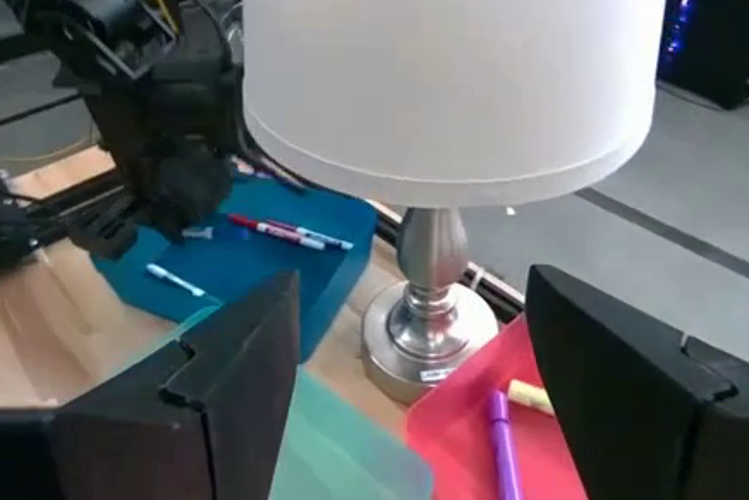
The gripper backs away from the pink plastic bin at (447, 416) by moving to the left.
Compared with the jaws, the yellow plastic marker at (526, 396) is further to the right in the image.
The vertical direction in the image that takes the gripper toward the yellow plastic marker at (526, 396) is down.
